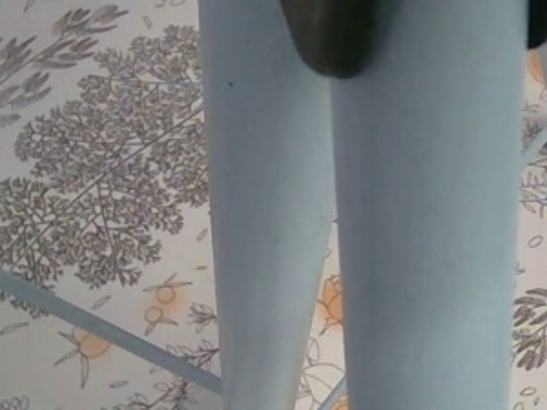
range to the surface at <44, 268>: 32 centimetres
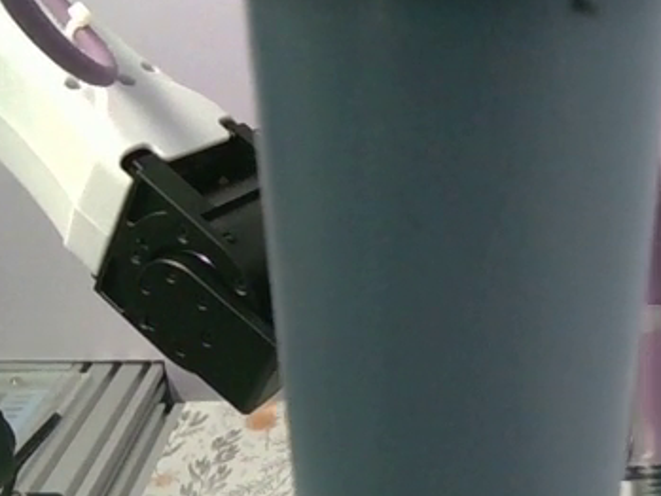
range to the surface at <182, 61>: 71 centimetres
